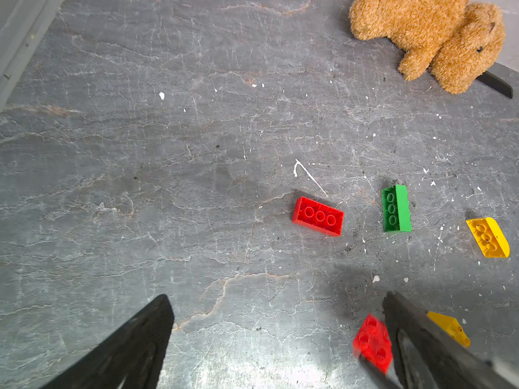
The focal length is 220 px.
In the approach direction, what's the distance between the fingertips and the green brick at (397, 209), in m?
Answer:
Around 0.206 metres.
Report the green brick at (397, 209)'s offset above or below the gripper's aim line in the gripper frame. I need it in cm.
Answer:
8.3 centimetres down.
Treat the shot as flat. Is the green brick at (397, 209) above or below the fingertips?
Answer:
Above.
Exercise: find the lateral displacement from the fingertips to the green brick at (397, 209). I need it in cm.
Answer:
17.2 centimetres to the right.
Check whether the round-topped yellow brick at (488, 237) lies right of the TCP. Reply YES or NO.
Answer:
YES.
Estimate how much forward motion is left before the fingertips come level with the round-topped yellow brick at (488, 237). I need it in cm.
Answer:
Around 22.3 centimetres.
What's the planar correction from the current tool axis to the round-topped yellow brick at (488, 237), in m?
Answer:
0.348 metres to the right, then 0.147 metres down.
